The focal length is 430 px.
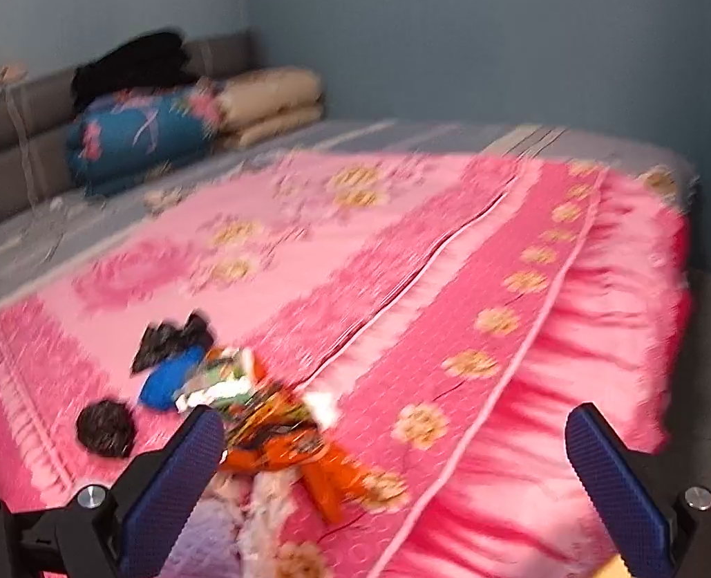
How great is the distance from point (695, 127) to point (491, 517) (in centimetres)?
153.8

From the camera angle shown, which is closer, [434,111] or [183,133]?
[183,133]

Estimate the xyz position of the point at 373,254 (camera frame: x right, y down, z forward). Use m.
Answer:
(0.028, -0.053, 0.664)

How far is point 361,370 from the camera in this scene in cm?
44.9

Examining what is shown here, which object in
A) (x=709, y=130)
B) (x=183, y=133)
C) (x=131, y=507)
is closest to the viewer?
(x=131, y=507)

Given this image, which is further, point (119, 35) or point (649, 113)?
point (119, 35)

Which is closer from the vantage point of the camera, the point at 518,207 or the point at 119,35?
the point at 518,207

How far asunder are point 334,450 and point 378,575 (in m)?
0.100

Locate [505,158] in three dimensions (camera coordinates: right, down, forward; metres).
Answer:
(0.338, -0.299, 0.897)

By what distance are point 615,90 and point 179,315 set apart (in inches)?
61.17

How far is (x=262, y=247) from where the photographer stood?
766 millimetres

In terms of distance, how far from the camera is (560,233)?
0.638 metres

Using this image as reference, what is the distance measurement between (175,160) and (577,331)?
1.643m

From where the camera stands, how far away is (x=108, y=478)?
340 millimetres

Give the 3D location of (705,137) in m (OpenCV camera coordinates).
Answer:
(1.219, -0.540, 1.048)

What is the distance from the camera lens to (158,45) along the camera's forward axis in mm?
1438

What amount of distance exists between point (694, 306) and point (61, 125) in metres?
2.766

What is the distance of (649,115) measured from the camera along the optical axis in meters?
1.168

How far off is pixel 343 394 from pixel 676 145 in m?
1.502

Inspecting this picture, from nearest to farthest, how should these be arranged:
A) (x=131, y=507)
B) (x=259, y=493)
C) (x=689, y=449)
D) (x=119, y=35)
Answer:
1. (x=131, y=507)
2. (x=259, y=493)
3. (x=689, y=449)
4. (x=119, y=35)

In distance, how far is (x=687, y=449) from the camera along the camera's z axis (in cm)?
69.5

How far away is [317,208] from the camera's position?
884mm

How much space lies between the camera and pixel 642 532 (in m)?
0.066
